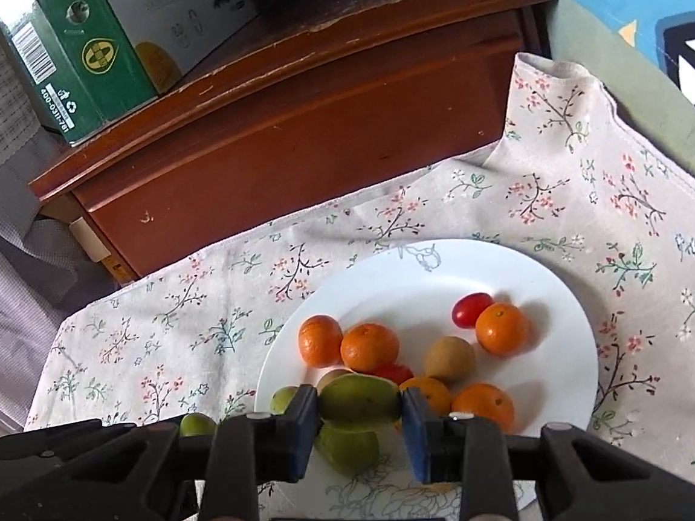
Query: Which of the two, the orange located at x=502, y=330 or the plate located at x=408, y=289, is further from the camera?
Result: The plate, I'd say.
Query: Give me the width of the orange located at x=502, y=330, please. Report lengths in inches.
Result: Best guess: 1.2 inches.
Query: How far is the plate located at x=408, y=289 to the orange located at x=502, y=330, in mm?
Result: About 86 millimeters.
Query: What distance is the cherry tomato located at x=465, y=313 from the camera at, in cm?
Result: The cherry tomato located at x=465, y=313 sits about 26.1 centimeters away.
